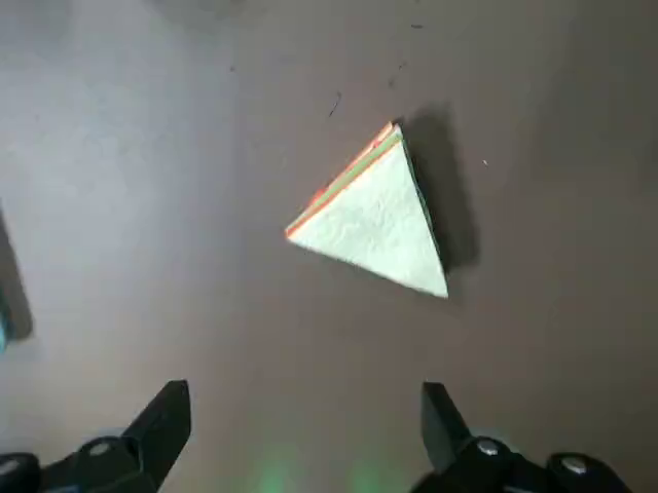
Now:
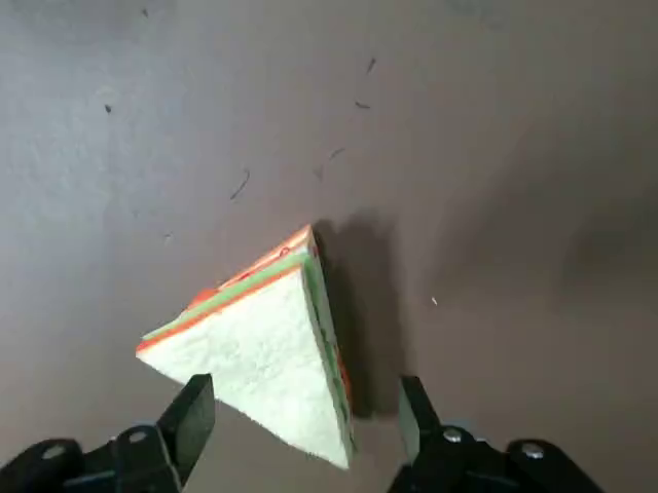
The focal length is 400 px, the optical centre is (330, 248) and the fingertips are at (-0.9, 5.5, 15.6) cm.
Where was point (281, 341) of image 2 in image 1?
[392, 199]
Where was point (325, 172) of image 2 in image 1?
[396, 81]
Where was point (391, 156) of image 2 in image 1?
[442, 60]
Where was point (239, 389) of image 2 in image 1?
[365, 247]
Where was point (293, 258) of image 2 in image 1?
[390, 139]
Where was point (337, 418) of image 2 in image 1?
[437, 254]
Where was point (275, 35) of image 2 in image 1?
out of view
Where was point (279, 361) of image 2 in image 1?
[391, 216]
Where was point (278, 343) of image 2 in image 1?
[390, 201]
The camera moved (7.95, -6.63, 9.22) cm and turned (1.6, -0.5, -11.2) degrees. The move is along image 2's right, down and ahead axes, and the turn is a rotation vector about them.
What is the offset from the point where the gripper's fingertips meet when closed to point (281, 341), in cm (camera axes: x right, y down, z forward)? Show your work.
Match in image 1: (392, 199)
Lens distortion: small
With the camera's turn undone = (392, 199) rotated by (-1.6, 0.5, 11.2) degrees = (403, 223)
Parallax in x = 403 - 281 = 122 px
Pixels from centre = 403 - 330 = 73 px
Depth = (focal length * move right - pixels from centre * move ahead) / parallax = (400 * 7.95 - 73 * 9.22) / 122 = (3180 - 673.06) / 122 = 2506.94 / 122 = 20.5 cm
Right of the camera = (x - centre x) * depth / focal length = (281 - 330) * 20.5 / 400 = -2.5 cm
Down from the camera = (y - centre y) * depth / focal length = (341 - 248) * 20.5 / 400 = 4.8 cm
From the fingertips = (right, down, depth) - fingertips = (-2.5, 4.8, 20.5) - (-0.9, 5.5, 15.6) = (-1.6, -0.7, 4.9) cm
Would closing now pinch that exact spot? no
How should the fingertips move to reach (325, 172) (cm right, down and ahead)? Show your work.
Match in image 1: (396, 81)
Lens distortion: small
With the camera's turn undone = (396, 81) rotated by (-1.6, 0.5, 11.2) degrees = (429, 110)
Parallax in x = 429 - 325 = 104 px
Pixels from centre = 429 - 330 = 99 px
Depth = (focal length * move right - pixels from centre * move ahead) / parallax = (400 * 7.95 - 99 * 9.22) / 104 = (3180 - 912.78) / 104 = 2267.22 / 104 = 21.8 cm
Right of the camera = (x - centre x) * depth / focal length = (325 - 330) * 21.8 / 400 = -0.3 cm
Down from the camera = (y - centre y) * depth / focal length = (172 - 248) * 21.8 / 400 = -4.1 cm
From the fingertips = (right, down, depth) - fingertips = (-0.3, -4.1, 21.8) - (-0.9, 5.5, 15.6) = (0.6, -9.6, 6.2) cm
Would closing now pinch that exact spot? no
